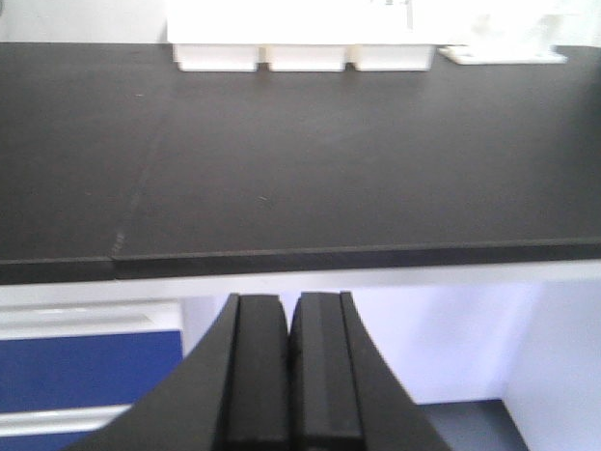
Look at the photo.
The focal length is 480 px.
The direct distance between the surface at (x=561, y=121) and the surface at (x=579, y=126) works out to 24 millimetres.
The direct distance between the surface at (x=122, y=119) and the surface at (x=532, y=249) works out to 509 millimetres.
The direct distance between the surface at (x=591, y=288) and the surface at (x=439, y=101) works out to 432 millimetres.
